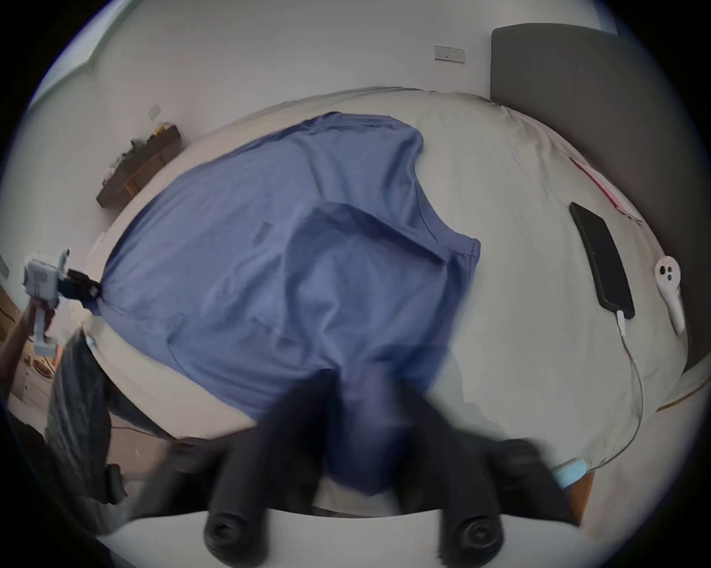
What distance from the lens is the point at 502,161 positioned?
237mm

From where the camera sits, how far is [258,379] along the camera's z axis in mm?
125

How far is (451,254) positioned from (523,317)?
0.07 m

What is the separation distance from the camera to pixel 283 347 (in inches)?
5.22

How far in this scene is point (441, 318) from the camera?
0.412 ft

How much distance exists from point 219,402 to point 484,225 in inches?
10.67

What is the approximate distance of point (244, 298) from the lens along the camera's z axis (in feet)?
0.51

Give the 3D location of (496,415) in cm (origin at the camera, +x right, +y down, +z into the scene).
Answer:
(8.2, 7.7, 8.9)

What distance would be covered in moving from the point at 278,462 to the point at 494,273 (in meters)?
0.17

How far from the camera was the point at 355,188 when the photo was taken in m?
0.21

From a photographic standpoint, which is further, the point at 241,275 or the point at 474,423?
the point at 241,275

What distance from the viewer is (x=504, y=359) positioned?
4.20 inches

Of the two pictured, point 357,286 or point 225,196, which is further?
point 225,196

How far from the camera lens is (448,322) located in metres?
0.12

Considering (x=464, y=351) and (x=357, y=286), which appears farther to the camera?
(x=357, y=286)

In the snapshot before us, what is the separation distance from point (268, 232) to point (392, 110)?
1.769 ft

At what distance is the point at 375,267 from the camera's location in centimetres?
15.2

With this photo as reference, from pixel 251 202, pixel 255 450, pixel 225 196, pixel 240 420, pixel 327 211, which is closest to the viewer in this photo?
pixel 255 450

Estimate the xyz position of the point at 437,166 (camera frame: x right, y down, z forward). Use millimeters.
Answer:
(105, -152, 232)

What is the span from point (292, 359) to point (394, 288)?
0.08m

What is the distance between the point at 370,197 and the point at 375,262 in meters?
0.09

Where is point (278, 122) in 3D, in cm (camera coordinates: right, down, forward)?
(-25.8, -54.2, 53.7)

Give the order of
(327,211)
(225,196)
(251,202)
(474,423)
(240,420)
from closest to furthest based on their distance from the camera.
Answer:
(474,423) < (240,420) < (327,211) < (251,202) < (225,196)
